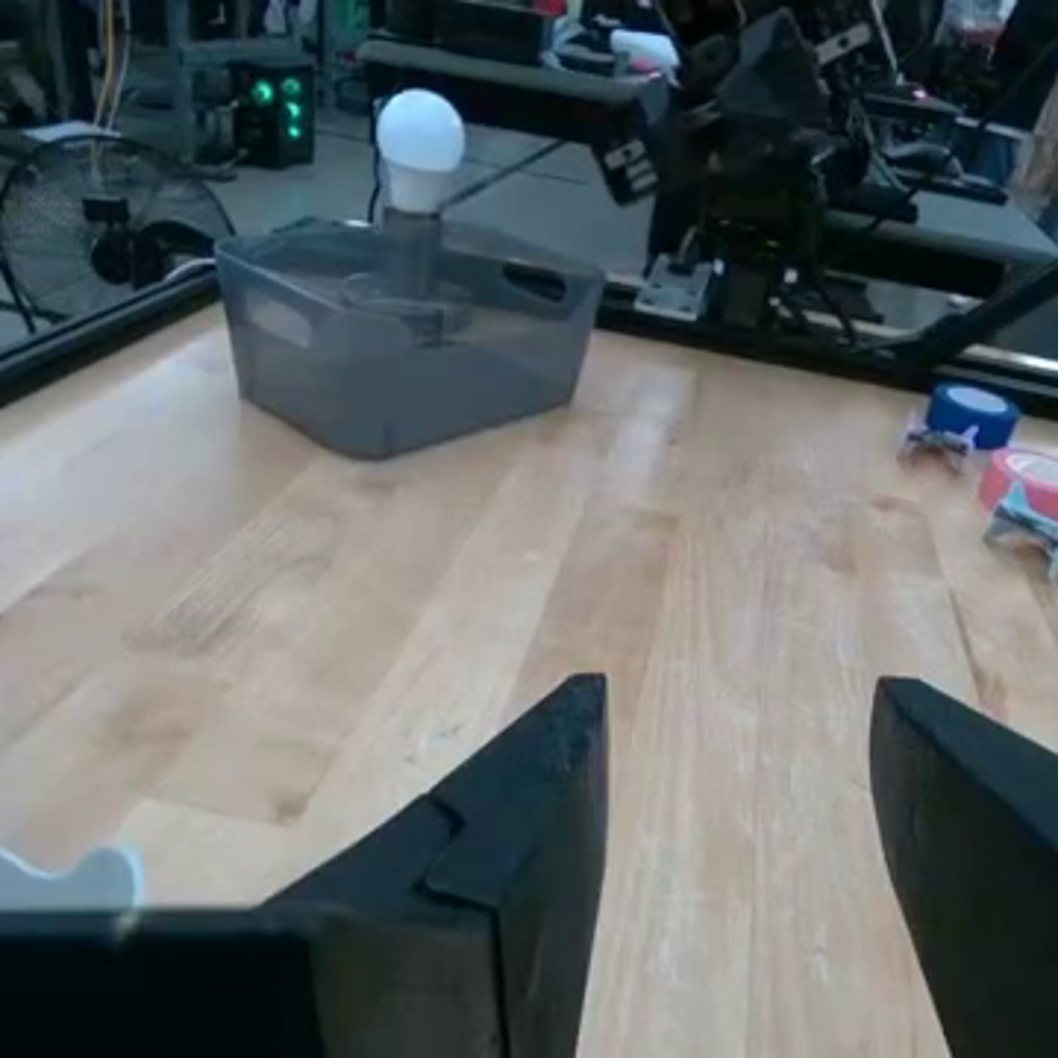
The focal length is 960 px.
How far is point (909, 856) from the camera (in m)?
0.093
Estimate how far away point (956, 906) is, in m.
0.083
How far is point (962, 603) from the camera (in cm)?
46.5
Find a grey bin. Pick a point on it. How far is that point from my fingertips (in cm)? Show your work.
Where the fingertips would meet: at (733, 706), depth ≈ 11.0 cm
Grey bin: at (392, 371), depth ≈ 47.6 cm
Forward = object depth - fingertip depth = 47.6 - 11.0 = 36.6 cm
Right of the fingertips ≈ -13.7 cm
Down from the fingertips ≈ -10.3 cm
Distance = √(forward² + right² + down²) = √(36.6² + (-13.7)² + (-10.3)²) = 40.4 cm
